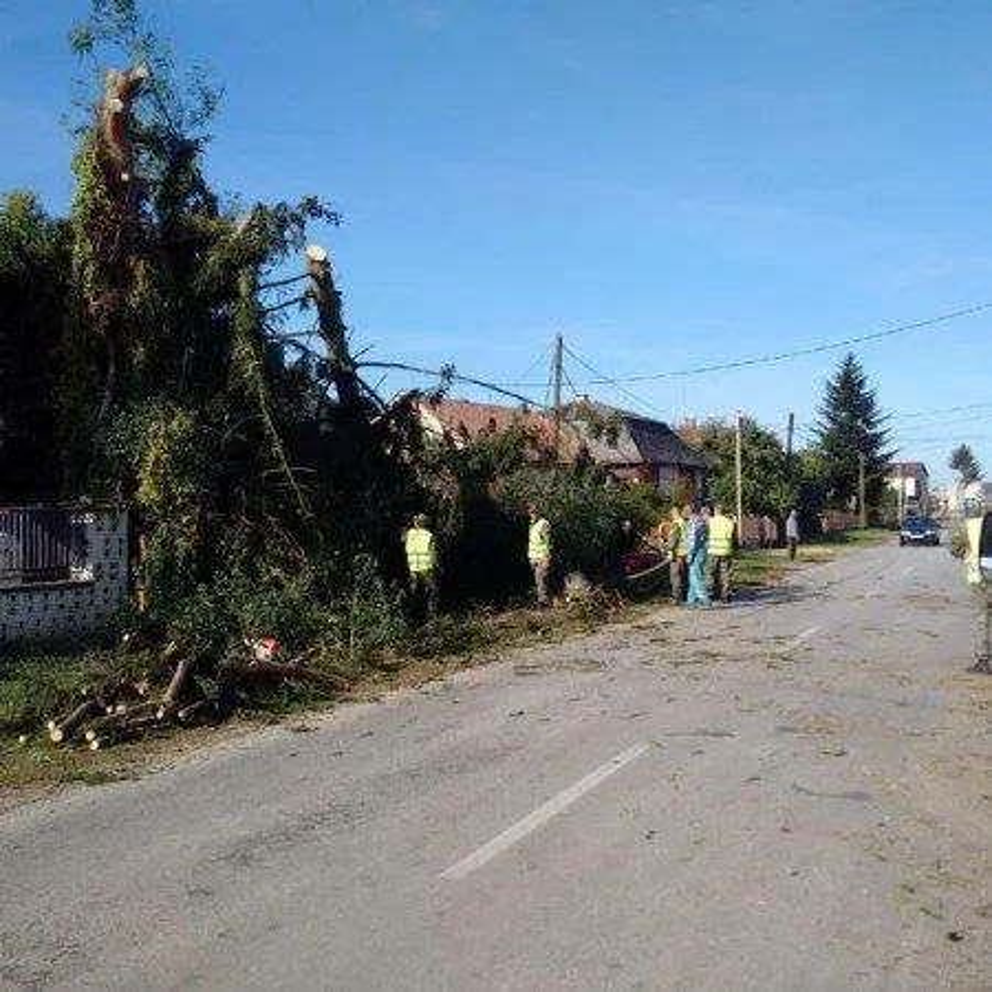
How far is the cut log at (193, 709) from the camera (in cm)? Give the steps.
Edges: (176, 721), (211, 703)
True span ≈ 35.3 cm
Span in the image = √((211 - 176)² + (721 - 703)²) = 39 px
Focal length ≈ 1210 px
Distance from the camera = focal length · true span / span in the image = 1210 · 35.3 / 39 = 1095.2 cm
